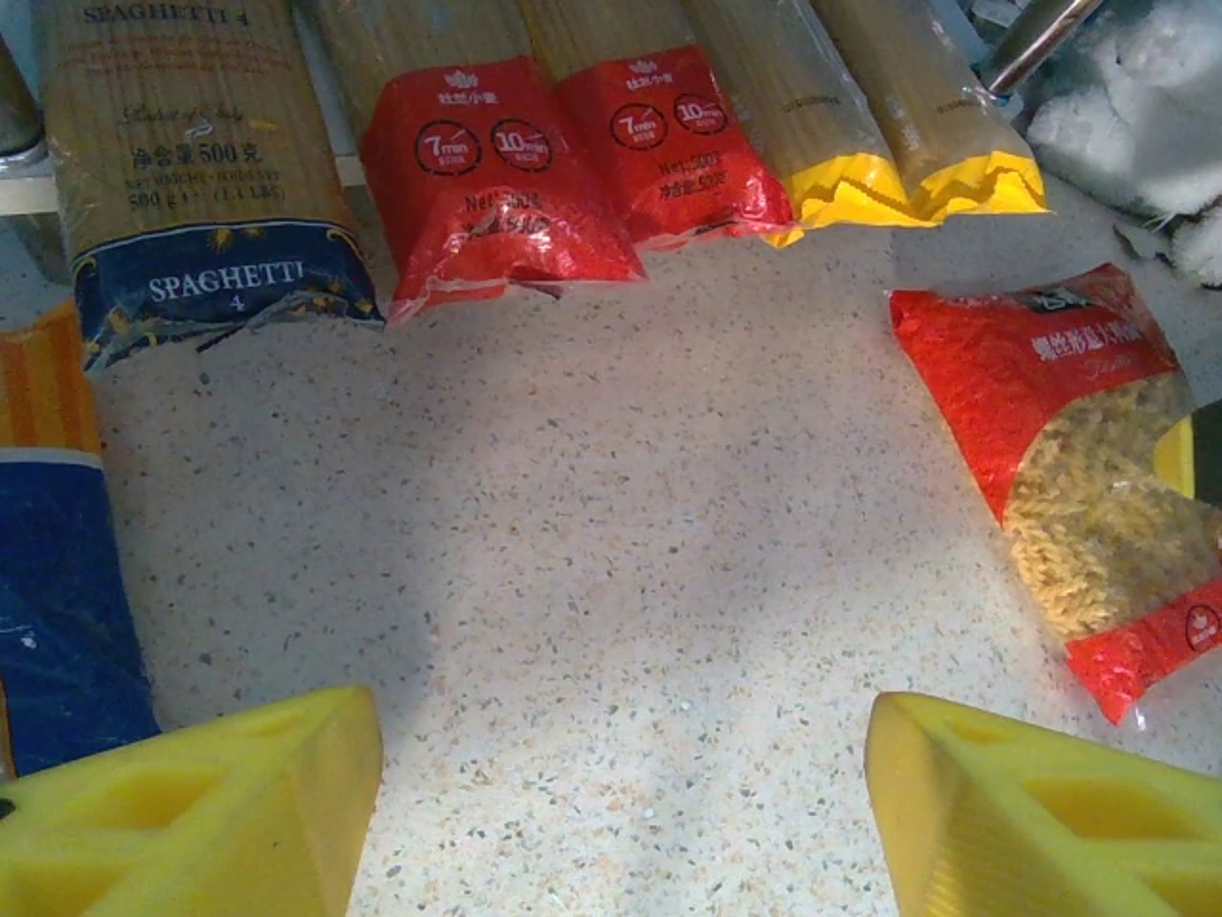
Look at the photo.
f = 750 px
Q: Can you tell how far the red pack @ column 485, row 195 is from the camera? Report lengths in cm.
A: approx. 22.5 cm
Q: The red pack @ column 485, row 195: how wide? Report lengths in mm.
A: approx. 68 mm
